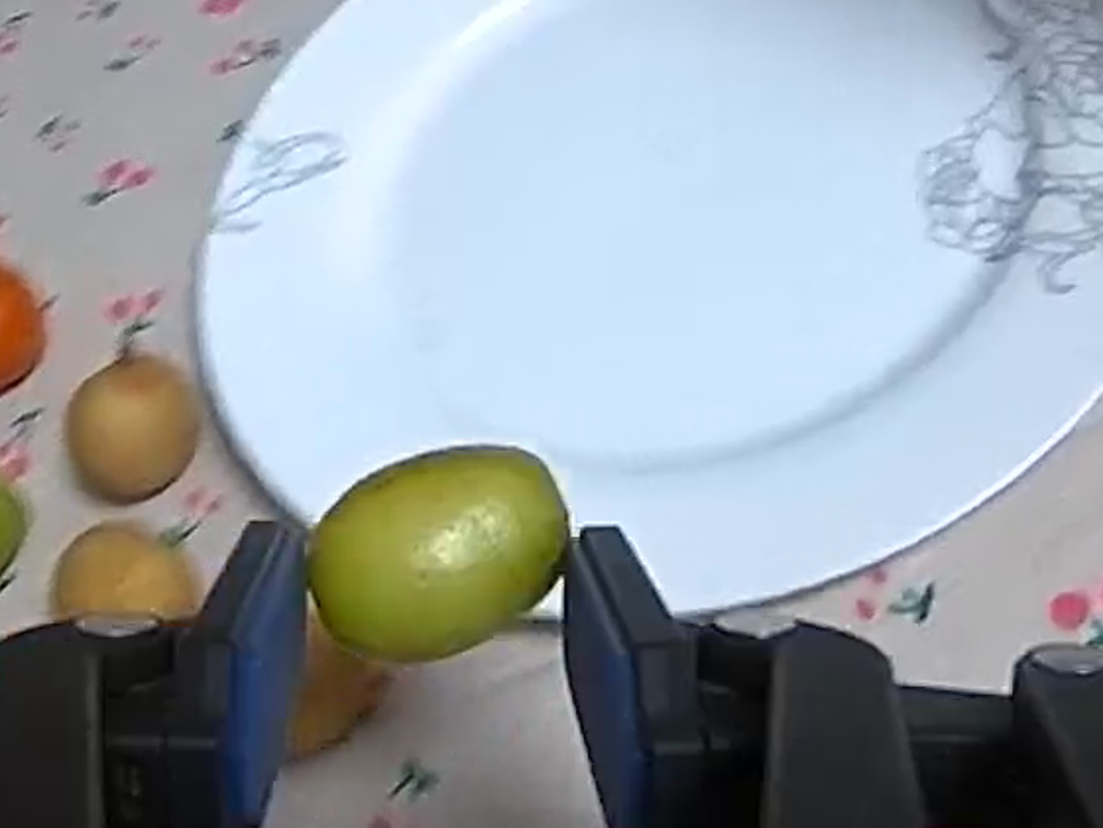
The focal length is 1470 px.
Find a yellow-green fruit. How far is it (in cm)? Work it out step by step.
Position in the image: (439, 547)
Opposite edges: (407, 458), (471, 650)
Size in the image = sqrt((471 - 407)**2 + (650 - 458)**2) = 202 px
True size ~ 2.1 cm
Distance = focal length * true size / size in the image = 1470 * 2.1 / 202 = 15.3 cm
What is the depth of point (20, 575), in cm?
29.8
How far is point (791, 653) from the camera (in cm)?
9.5
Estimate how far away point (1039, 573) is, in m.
0.214
